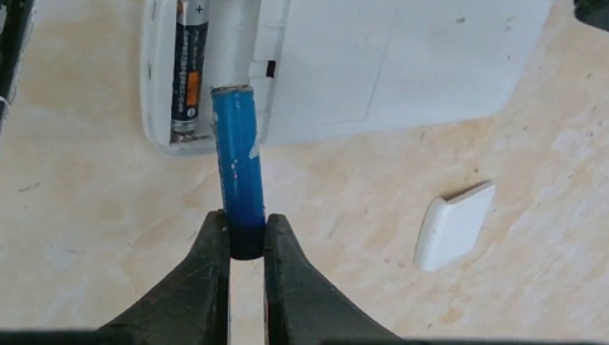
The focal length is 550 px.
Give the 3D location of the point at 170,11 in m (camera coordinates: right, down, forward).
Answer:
(-0.032, -0.039, 0.127)

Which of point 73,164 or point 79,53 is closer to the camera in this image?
point 79,53

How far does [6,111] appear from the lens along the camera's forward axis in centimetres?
13.8

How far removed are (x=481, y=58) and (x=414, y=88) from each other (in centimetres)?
2.5

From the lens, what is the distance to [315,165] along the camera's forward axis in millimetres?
205

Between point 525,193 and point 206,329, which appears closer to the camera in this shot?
point 206,329

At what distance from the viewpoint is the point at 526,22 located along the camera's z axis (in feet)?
0.590

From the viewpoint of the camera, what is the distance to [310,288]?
93 mm

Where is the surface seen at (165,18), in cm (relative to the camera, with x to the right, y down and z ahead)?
(-3.4, -3.7, 12.8)

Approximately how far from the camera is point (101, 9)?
13.2cm

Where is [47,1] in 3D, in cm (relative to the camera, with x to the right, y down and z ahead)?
(-6.2, -4.1, 12.5)

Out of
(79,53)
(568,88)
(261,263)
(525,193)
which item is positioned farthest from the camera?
(525,193)

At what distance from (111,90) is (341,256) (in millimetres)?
140

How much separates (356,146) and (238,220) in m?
0.089

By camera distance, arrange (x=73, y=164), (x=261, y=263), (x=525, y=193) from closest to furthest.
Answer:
(x=261, y=263)
(x=73, y=164)
(x=525, y=193)

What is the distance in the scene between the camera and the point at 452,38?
0.554 feet

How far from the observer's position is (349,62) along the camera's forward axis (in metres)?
0.157

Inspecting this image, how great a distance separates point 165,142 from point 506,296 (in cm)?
29.2

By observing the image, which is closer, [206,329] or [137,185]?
[206,329]

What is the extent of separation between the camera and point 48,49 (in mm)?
133

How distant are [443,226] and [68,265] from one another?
166 millimetres

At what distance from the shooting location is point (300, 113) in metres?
0.162

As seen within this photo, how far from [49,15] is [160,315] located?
0.286ft
